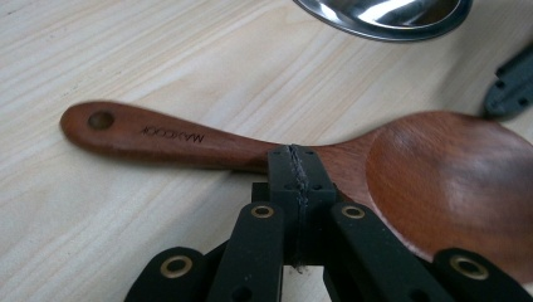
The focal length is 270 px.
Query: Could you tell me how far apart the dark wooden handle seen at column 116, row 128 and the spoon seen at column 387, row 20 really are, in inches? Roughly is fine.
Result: Roughly 6 inches in a straight line.
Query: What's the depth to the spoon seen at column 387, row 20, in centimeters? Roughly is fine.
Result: Roughly 16 centimeters.
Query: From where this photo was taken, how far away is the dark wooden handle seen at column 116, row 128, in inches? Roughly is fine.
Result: I'd say 4 inches.
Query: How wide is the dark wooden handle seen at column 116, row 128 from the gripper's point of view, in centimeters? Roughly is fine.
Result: Probably around 2 centimeters.
